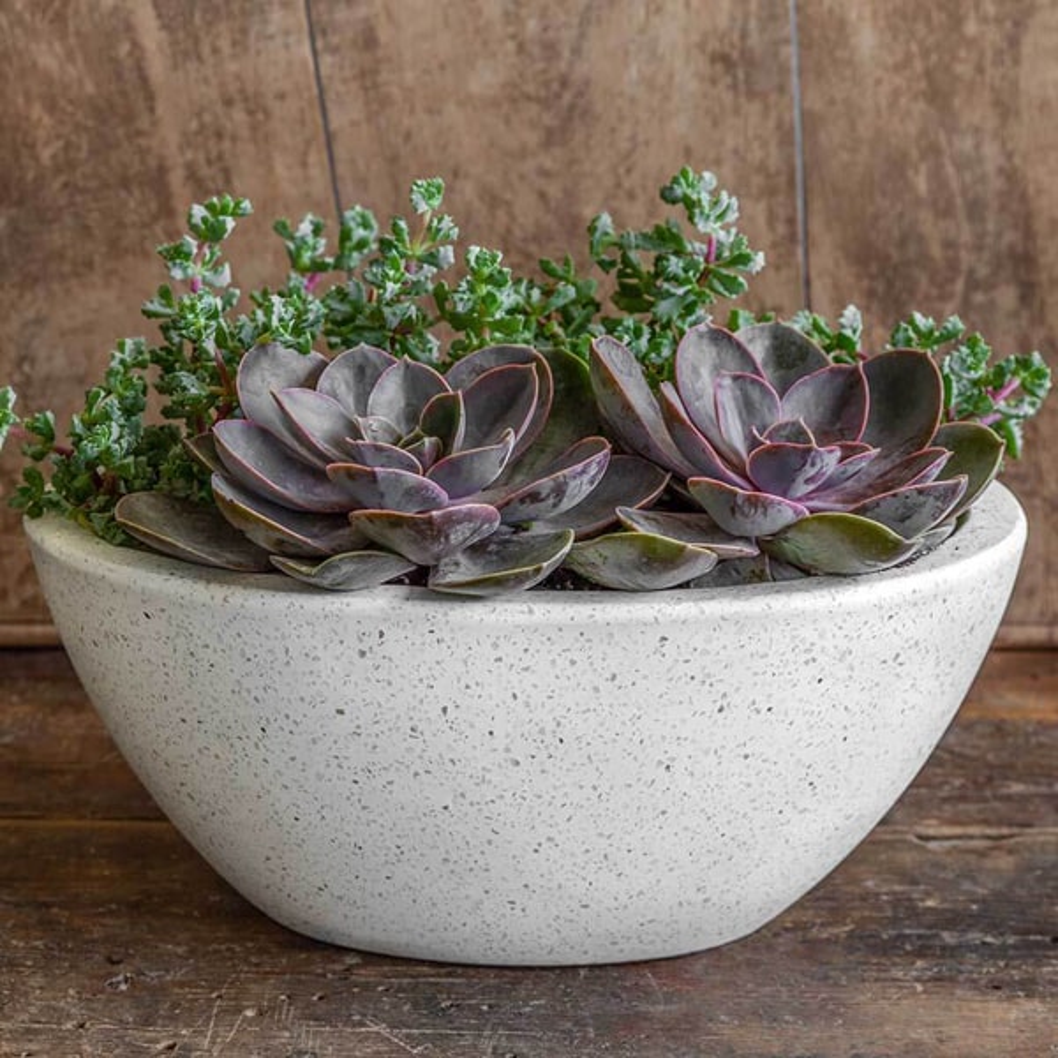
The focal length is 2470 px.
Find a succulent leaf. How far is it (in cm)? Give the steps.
Position in the image: (187, 531)
Opposite edges: (117, 505), (268, 565)
Size in pixels = sqrt((268 - 117)**2 + (565 - 505)**2) = 162 px
True size ~ 6.3 cm
Distance from the camera = focal length * true size / size in pixels = 2470 * 6.3 / 162 = 96.1 cm
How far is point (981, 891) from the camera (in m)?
1.07
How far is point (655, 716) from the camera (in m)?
0.91
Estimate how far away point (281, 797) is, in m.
0.95
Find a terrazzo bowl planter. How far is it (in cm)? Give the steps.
Position in the image: (528, 739)
Opposite edges: (119, 739), (937, 739)
Size in pixels = 937 - 119 = 818 px
True size ~ 30.8 cm
Distance from the camera = focal length * true size / size in pixels = 2470 * 30.8 / 818 = 93.0 cm
